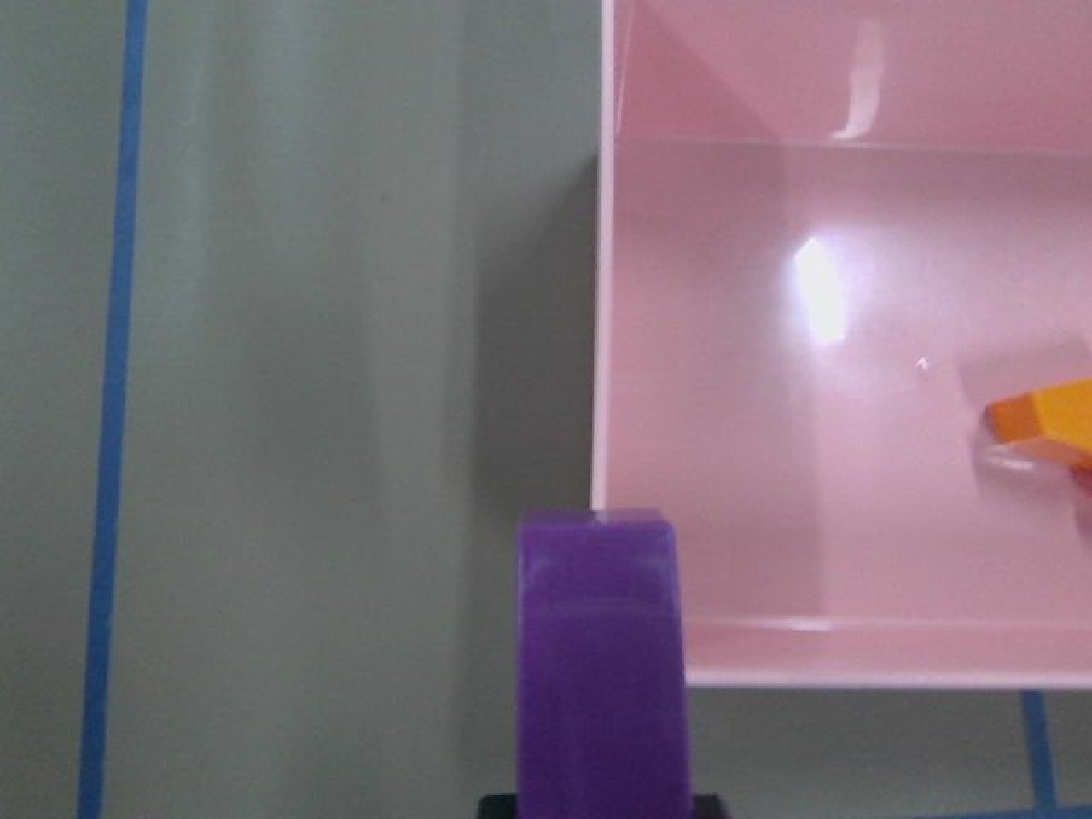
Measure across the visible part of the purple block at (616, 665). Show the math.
Actual size ≈ 2.6 cm
Opposite edges: (519, 665), (681, 665)
Size in pixels = 681 - 519 = 162 px
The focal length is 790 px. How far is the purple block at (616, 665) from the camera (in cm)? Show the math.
Distance from the camera = focal length · actual size / size in pixels = 790 · 2.6 / 162 = 12.7 cm
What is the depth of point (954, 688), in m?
0.337
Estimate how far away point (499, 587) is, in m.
0.336
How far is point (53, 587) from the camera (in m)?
0.328
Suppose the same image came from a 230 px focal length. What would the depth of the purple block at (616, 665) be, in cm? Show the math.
Distance from the camera = focal length · actual size / size in pixels = 230 · 2.6 / 162 = 3.7 cm
